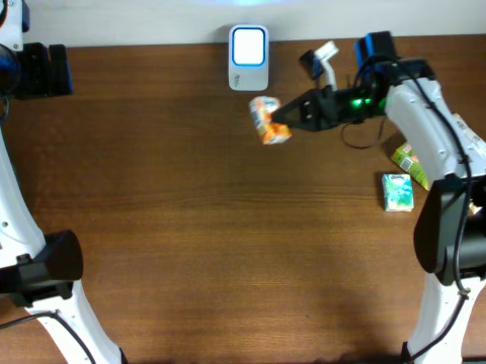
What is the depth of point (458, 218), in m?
0.51
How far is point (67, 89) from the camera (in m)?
0.61
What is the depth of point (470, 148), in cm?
54.2
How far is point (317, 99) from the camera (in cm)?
72.9
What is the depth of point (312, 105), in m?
0.74
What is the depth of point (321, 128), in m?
0.73
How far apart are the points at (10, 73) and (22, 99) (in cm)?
6.5
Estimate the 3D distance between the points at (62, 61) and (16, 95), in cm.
7.3
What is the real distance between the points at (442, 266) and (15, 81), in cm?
54.7
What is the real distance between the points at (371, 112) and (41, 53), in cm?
48.1
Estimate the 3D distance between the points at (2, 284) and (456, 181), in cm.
51.5
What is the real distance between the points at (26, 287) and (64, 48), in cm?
31.0
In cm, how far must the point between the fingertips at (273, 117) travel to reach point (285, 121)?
2.1
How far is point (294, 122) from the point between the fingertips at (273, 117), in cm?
3.5
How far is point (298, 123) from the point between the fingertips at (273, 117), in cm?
4.2
